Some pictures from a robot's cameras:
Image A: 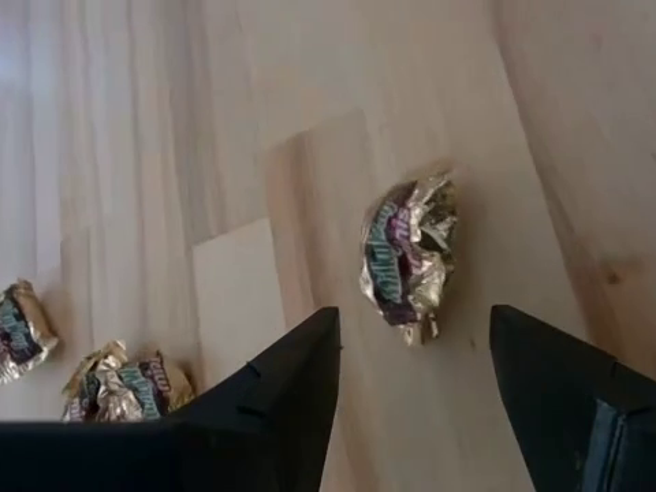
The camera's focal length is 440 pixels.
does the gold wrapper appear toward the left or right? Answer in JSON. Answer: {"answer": "left"}
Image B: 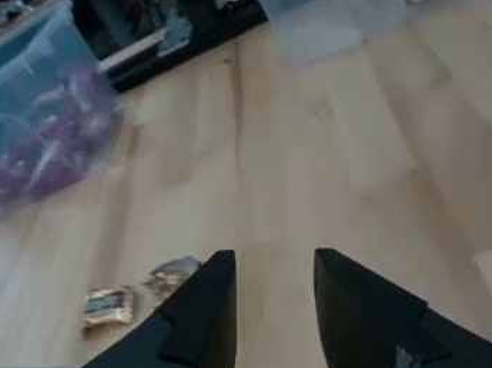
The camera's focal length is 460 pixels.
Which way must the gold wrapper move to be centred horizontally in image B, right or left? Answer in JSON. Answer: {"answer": "right"}
